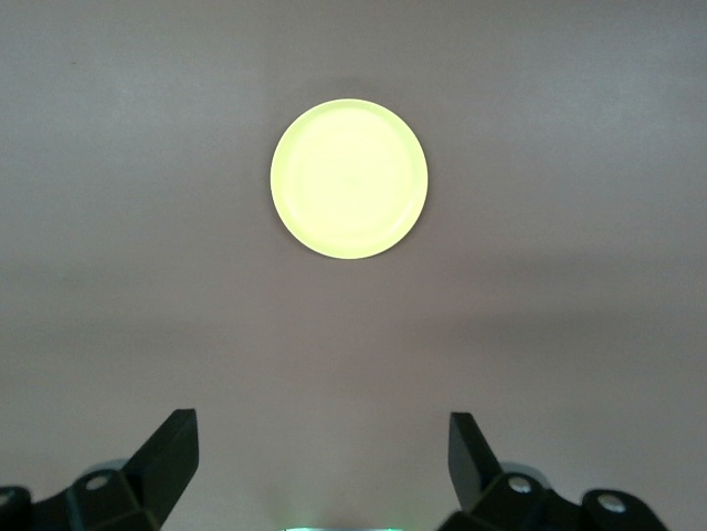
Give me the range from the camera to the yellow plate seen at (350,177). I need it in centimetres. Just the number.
51.7

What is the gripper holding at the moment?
Nothing

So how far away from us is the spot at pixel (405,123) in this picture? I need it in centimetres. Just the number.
50.5

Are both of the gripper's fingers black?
Yes, both are black

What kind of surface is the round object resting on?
A plain grey surface

